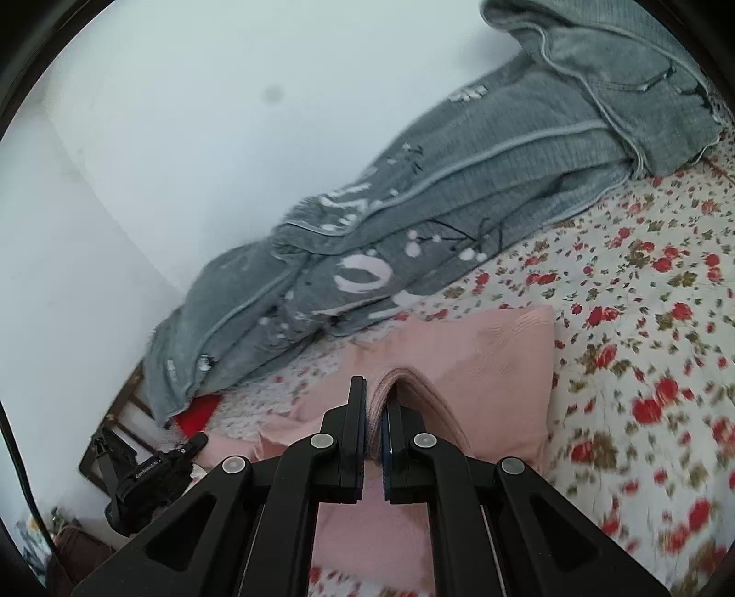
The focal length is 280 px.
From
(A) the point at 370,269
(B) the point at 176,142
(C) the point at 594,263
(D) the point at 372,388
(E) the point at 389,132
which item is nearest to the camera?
(D) the point at 372,388

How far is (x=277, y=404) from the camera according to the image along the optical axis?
53.8cm

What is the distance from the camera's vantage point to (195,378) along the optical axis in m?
0.681

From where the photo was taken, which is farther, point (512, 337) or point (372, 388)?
point (512, 337)

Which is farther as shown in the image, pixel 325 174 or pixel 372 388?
pixel 325 174

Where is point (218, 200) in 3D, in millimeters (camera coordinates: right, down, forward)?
(-518, -375, 793)

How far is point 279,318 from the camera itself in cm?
56.2

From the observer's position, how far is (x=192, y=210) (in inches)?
32.76

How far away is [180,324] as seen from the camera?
0.733m

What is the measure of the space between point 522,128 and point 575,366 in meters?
0.292

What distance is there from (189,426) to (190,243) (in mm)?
699

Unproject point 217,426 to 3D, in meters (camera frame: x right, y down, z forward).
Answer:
(-0.471, 0.345, 0.717)

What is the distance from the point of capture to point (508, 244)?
0.348 meters

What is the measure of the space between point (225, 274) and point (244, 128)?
1.427ft

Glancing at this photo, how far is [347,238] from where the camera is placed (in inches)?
18.18

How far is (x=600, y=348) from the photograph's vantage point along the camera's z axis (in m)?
0.170

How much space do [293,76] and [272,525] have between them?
833mm

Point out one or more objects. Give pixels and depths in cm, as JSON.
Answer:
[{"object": "pale pink knitted garment", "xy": [496, 363], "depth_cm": 22.2}]
